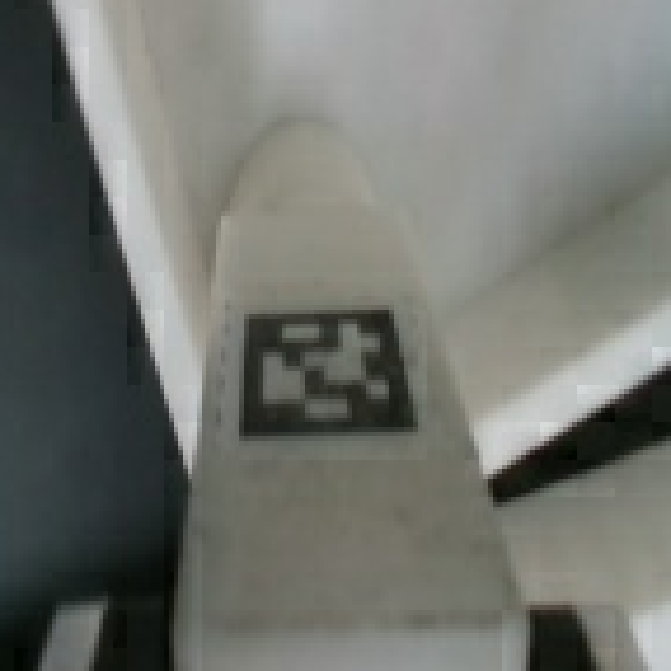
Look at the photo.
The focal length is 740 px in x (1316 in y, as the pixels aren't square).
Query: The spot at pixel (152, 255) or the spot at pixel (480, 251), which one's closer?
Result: spot at pixel (152, 255)
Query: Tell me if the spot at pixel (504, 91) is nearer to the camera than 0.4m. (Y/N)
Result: Y.
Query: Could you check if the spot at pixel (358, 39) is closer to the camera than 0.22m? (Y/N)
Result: Y.
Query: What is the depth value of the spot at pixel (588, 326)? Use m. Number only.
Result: 0.145
